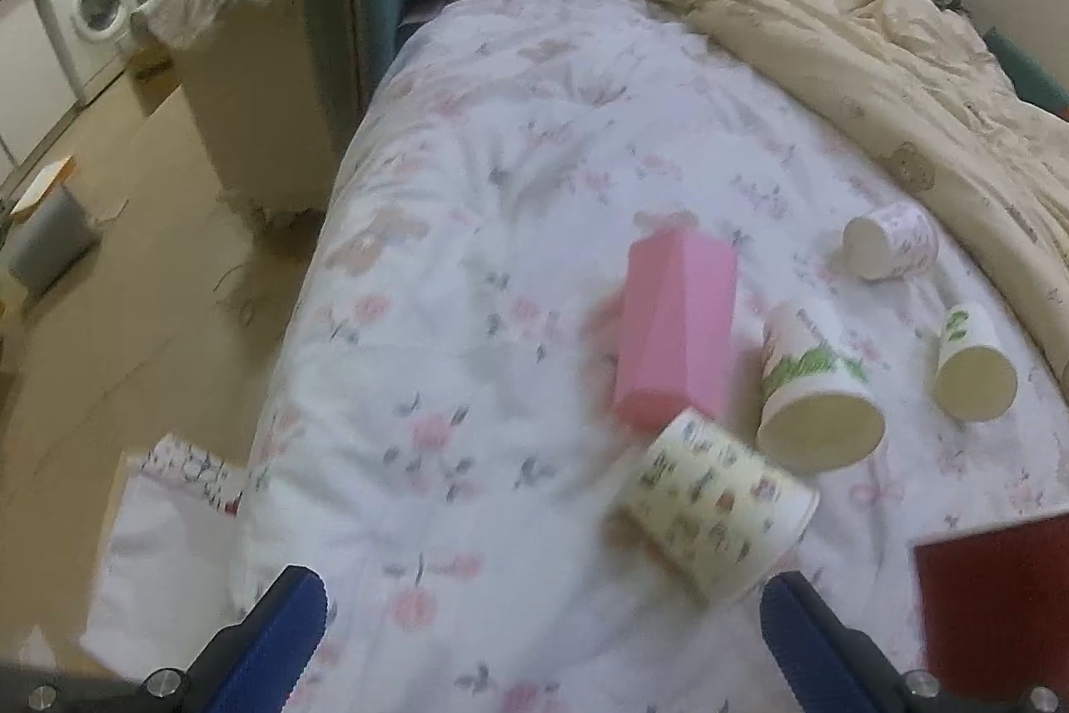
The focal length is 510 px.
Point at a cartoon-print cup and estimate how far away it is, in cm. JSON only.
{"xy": [712, 502], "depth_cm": 19.4}
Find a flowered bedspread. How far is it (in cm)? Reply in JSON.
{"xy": [518, 709], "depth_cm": 19.1}
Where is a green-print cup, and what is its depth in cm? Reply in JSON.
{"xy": [976, 375], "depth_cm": 27.2}
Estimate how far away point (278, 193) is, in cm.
77.7
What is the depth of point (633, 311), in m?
0.26
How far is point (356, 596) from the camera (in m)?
0.20
